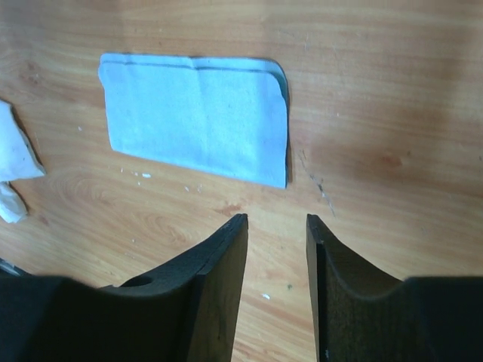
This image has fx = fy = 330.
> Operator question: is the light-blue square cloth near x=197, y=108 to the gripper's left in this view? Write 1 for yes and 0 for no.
1
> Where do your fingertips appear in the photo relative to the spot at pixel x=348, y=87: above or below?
below
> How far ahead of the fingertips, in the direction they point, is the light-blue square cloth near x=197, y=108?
approximately 7.4 cm
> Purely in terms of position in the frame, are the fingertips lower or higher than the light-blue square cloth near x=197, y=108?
lower
